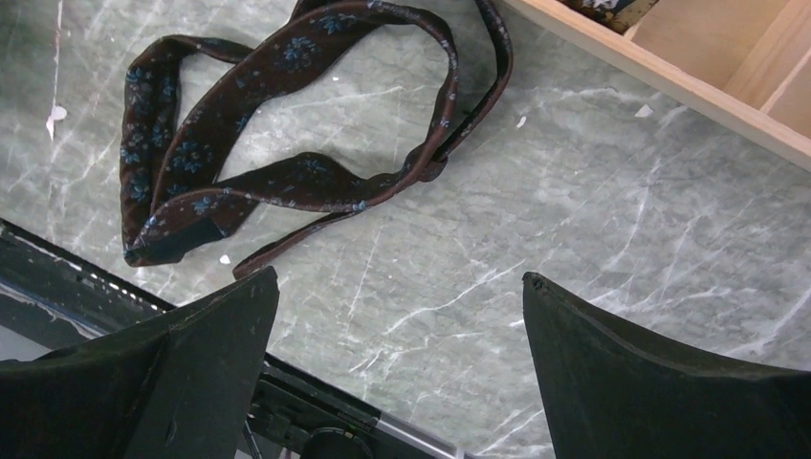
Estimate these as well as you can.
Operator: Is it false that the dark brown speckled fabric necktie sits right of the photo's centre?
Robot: yes
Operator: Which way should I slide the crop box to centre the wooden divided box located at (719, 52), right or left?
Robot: right
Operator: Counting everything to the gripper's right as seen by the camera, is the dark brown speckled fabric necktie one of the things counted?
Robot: no
